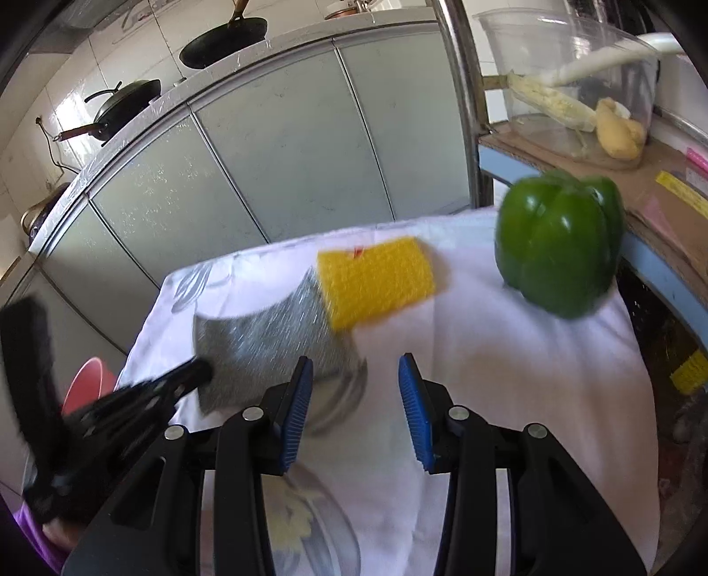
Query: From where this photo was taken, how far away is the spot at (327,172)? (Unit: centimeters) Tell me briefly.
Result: The spot at (327,172) lies at roughly 71.1 cm from the camera.
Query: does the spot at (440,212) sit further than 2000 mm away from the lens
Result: No
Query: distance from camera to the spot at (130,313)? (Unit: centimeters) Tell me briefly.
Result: Along the camera's viewing axis, the spot at (130,313) is 72.3 cm out.
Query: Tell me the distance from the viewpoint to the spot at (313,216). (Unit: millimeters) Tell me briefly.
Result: Measured from the camera, the spot at (313,216) is 786 mm away.
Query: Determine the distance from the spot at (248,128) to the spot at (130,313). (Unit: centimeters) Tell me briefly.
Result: The distance separating the spot at (248,128) and the spot at (130,313) is roughly 73.4 cm.
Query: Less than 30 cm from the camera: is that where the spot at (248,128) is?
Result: No
